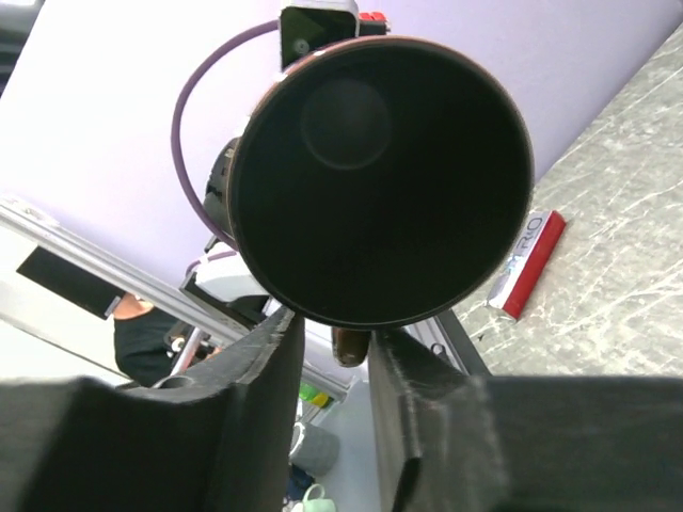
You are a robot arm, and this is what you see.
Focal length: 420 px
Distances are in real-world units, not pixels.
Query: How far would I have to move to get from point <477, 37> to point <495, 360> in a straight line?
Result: 55.7 cm
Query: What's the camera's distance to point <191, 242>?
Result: 86.0 cm
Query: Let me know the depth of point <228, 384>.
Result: 7.2 cm
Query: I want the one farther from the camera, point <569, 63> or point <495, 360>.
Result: point <569, 63>
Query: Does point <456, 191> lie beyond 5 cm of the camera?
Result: yes
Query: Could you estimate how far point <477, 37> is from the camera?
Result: 73.9 cm
